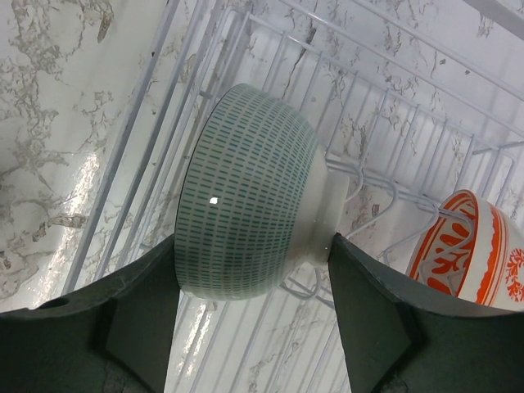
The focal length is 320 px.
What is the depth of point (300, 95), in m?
0.252
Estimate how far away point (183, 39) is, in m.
0.229
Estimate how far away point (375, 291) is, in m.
0.086
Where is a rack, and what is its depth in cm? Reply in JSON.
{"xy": [370, 126], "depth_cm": 26.8}
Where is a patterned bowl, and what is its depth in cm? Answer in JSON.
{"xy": [260, 204], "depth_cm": 11.9}
